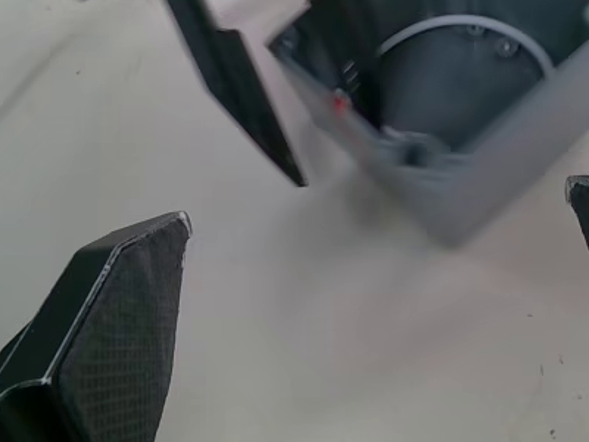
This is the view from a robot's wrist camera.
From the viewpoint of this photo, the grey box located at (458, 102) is 0.17 m away.
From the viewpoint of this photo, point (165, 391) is 0.09 m away.
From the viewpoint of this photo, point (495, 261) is 0.16 m away.
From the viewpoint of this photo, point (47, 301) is 0.07 m away.
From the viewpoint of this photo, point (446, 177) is 0.13 m away.
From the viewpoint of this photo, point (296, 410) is 0.16 m away.
